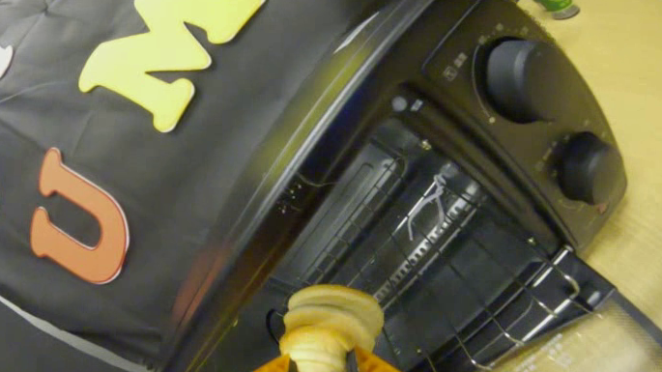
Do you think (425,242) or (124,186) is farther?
(124,186)

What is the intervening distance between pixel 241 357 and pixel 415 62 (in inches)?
9.93

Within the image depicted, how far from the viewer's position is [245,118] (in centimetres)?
52.8

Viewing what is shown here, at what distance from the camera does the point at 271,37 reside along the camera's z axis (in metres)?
0.495

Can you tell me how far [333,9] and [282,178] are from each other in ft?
1.730

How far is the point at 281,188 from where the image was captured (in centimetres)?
9.6

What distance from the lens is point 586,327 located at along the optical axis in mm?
117

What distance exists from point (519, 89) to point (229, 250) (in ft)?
0.384

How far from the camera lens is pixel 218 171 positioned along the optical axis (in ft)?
1.804

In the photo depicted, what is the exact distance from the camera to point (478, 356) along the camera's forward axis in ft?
0.524

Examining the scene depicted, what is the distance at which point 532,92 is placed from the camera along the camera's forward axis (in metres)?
0.087

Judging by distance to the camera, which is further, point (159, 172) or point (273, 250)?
point (159, 172)

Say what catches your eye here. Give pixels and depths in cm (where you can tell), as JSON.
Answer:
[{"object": "toaster oven", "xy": [392, 198], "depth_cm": 30.1}, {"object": "wire rack", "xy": [470, 265]}]

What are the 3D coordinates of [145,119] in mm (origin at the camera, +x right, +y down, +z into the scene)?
(-351, -164, 526)

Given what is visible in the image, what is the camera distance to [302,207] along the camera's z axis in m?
0.100

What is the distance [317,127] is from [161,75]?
1.864 ft

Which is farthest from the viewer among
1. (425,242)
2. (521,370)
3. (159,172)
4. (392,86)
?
(159,172)

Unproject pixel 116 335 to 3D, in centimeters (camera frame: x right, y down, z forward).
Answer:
(-60.7, 44.7, 63.6)
